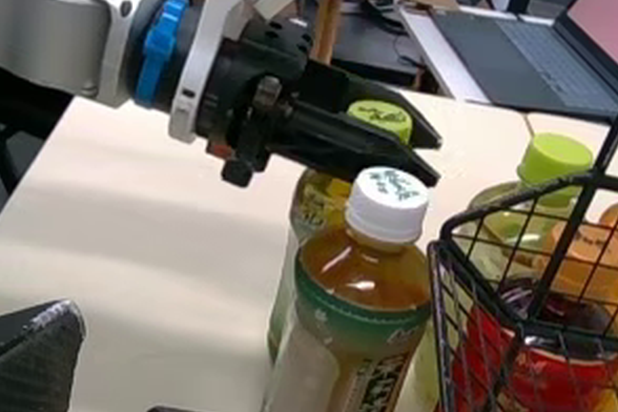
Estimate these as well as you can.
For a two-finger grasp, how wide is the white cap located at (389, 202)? Just about 2.7 centimetres.
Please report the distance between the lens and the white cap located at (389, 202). The white cap located at (389, 202) sits about 29.6 centimetres away.
